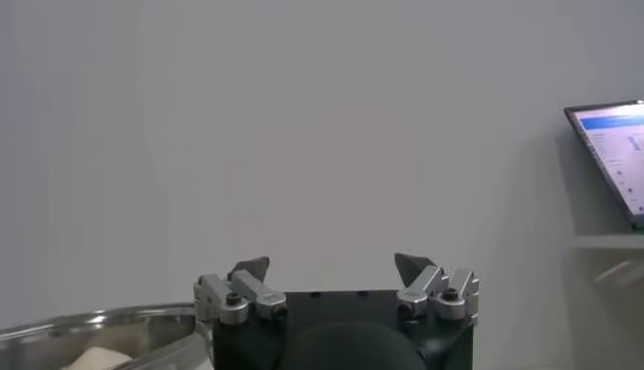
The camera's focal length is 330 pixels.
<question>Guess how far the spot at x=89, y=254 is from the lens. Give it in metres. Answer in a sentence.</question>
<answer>From the lens, the spot at x=89, y=254 is about 0.601 m away.</answer>
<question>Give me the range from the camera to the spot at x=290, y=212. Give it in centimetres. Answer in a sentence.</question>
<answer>From the lens, the spot at x=290, y=212 is about 63.9 cm away.</answer>
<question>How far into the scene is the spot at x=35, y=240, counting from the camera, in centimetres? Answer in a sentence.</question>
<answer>From where the picture was taken, the spot at x=35, y=240 is about 59.7 cm away.</answer>
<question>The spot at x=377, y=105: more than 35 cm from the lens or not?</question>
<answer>yes</answer>
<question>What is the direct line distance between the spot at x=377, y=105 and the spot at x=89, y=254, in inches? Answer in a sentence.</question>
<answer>Between the spot at x=377, y=105 and the spot at x=89, y=254, the distance is 24.3 in.</answer>
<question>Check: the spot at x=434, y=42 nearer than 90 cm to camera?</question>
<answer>yes</answer>
